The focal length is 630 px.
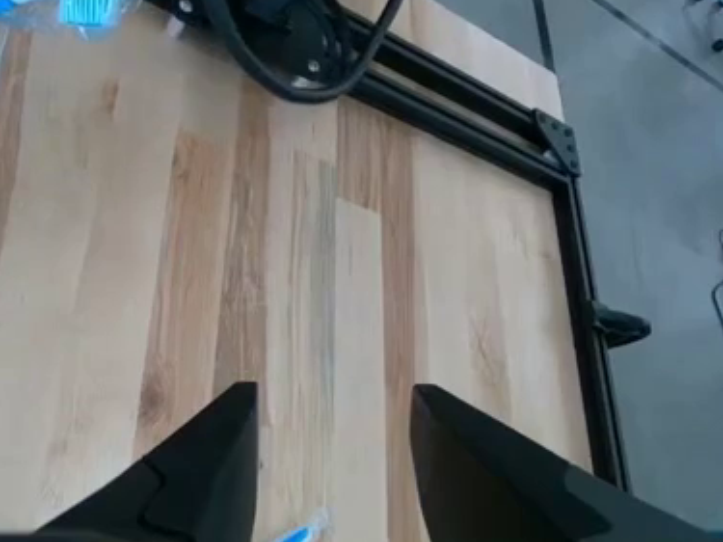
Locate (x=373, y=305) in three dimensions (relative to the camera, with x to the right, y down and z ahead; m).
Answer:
(0.007, 0.026, 0.468)

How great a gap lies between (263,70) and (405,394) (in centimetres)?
25.1

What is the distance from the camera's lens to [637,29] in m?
3.48

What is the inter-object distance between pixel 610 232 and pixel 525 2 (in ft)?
3.65

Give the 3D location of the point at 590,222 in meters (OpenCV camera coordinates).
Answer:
(0.839, -0.175, 2.474)

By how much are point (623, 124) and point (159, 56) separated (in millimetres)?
2875

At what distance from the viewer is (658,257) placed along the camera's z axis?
8.796ft

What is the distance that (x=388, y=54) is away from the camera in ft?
1.87

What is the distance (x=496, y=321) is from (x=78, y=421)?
0.36m

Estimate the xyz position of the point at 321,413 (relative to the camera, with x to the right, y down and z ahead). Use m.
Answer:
(-0.027, 0.093, 0.403)

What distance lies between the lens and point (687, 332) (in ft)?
8.48

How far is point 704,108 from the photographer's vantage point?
3.57m

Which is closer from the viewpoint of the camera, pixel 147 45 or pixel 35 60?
pixel 35 60

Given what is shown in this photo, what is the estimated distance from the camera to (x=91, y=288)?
1.107 feet

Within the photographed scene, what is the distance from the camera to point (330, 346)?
430 mm

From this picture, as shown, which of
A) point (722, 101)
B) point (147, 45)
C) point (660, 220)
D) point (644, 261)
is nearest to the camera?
point (147, 45)

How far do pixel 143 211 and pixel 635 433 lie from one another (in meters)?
2.10

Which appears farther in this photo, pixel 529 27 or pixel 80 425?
pixel 529 27

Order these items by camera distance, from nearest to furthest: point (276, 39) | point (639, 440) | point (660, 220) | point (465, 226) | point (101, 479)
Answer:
point (101, 479) → point (276, 39) → point (465, 226) → point (639, 440) → point (660, 220)

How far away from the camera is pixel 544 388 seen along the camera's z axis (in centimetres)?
55.5

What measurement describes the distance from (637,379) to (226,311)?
215.9cm

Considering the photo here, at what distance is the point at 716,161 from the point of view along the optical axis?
11.111ft

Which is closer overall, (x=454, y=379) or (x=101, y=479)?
(x=101, y=479)
